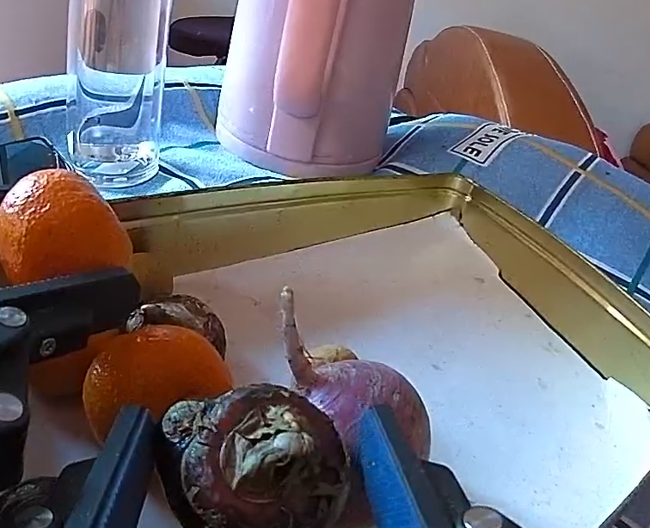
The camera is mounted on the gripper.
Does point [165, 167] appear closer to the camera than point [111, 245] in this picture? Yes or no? No.
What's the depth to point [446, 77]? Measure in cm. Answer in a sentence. That's 150.3 cm.
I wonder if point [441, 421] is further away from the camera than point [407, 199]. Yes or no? No.
